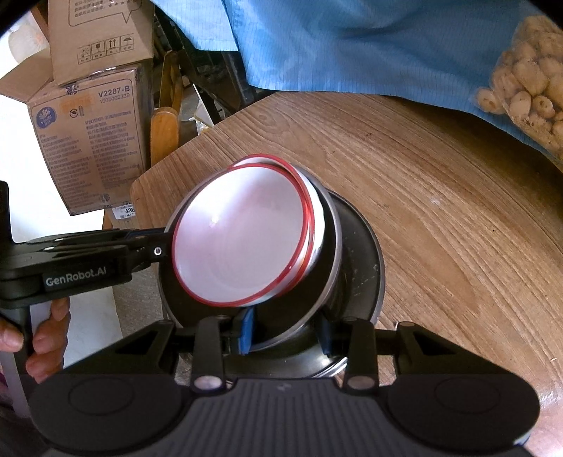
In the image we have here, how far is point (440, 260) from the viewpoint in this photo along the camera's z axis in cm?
17.9

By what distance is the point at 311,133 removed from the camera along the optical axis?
27.5 centimetres

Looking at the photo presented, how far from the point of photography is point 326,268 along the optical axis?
0.118 metres

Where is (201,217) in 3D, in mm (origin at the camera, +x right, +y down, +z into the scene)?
(-48, -15, 144)

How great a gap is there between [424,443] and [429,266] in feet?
0.560

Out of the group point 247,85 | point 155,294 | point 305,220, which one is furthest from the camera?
point 155,294

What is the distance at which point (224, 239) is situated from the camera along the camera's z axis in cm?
13.7

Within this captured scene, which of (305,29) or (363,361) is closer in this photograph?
(363,361)

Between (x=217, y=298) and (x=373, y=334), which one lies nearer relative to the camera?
(x=373, y=334)

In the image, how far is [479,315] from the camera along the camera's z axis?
5.93 inches

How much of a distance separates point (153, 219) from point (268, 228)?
0.632 ft

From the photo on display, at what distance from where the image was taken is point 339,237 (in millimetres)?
121

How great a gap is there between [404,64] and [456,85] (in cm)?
7.6

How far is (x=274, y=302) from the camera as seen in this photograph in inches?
4.62

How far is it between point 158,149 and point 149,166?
0.248 ft

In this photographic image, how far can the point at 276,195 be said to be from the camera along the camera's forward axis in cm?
12.9

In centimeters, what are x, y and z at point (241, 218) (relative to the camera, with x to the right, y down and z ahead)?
(-2.3, -1.3, 13.9)

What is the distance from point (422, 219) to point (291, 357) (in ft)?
0.516

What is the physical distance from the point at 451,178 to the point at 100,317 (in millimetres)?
1258

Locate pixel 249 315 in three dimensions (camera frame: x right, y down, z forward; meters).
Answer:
(-0.015, 0.031, 0.107)

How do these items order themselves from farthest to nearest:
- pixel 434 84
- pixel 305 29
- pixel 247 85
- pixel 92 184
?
1. pixel 92 184
2. pixel 247 85
3. pixel 305 29
4. pixel 434 84

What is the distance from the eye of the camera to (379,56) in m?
0.248
